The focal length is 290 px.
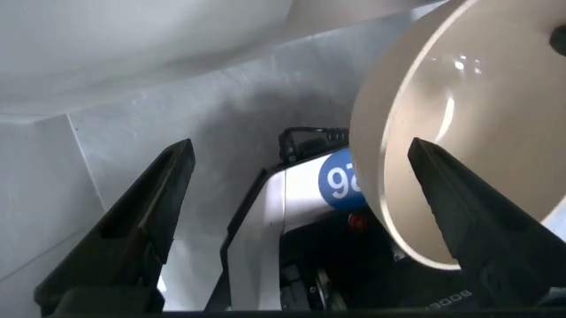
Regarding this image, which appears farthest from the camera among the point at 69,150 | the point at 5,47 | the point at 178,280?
the point at 178,280

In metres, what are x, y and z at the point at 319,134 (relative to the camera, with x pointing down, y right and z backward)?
(-0.044, 0.059, -0.463)

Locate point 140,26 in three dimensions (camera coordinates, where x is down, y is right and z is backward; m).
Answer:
(-0.104, -0.110, -0.219)

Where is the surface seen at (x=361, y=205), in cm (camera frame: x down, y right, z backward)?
(7.0, 12.7, -46.8)

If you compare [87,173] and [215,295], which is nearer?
[215,295]

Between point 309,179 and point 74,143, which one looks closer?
point 309,179

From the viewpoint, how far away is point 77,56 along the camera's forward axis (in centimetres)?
23.9

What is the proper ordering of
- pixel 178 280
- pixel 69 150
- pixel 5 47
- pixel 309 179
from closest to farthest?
pixel 5 47 → pixel 309 179 → pixel 69 150 → pixel 178 280

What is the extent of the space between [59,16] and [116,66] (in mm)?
129

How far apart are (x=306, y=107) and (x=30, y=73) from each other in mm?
502

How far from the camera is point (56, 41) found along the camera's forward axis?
200 mm

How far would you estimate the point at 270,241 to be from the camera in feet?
1.503

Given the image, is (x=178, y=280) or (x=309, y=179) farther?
(x=178, y=280)

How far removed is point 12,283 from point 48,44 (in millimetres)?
389

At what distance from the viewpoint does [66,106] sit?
40.9 centimetres

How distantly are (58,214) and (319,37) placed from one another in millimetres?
630

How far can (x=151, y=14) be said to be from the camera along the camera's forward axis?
0.206 m

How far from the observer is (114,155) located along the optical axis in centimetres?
61.5

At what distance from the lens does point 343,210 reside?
46.3cm

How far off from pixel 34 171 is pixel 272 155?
1.451 feet

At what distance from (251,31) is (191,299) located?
2.076ft

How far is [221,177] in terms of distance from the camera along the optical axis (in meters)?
0.657

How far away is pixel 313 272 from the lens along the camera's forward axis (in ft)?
1.711
